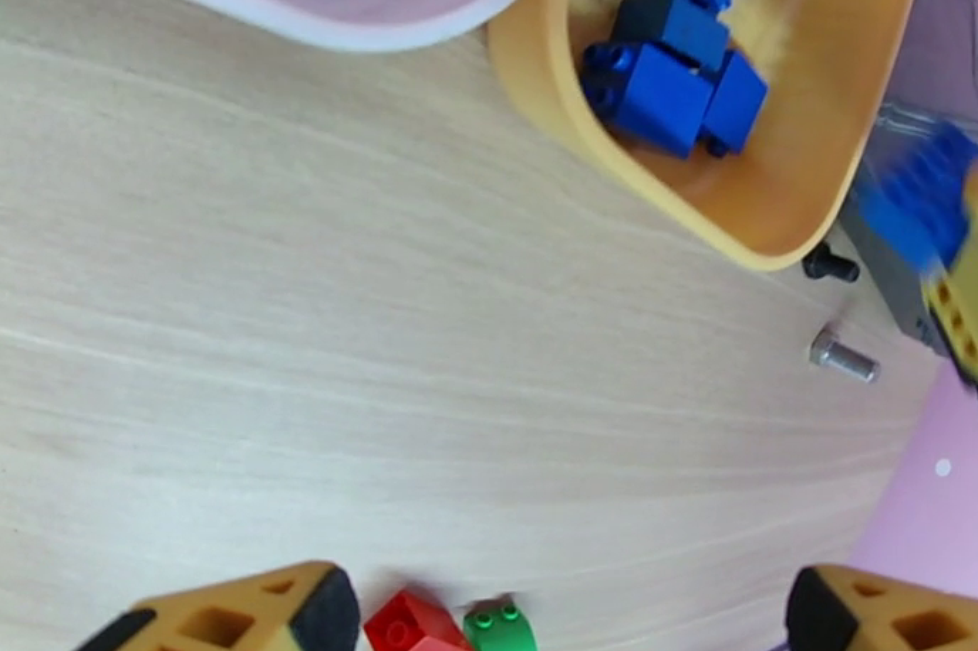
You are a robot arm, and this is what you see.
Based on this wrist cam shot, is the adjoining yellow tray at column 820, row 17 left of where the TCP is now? no
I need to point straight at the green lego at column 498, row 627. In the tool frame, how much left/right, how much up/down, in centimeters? 3.8cm left / 19.3cm down
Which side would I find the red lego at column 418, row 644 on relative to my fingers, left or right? left
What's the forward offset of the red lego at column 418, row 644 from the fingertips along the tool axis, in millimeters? 75mm
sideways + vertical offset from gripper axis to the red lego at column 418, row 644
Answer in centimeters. 6.8cm left / 15.2cm down
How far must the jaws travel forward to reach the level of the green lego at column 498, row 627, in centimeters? 11.4cm
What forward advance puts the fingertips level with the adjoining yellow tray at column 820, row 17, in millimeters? 237mm
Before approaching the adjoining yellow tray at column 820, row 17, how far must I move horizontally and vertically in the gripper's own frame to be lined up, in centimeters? 12.8cm right / 9.8cm up
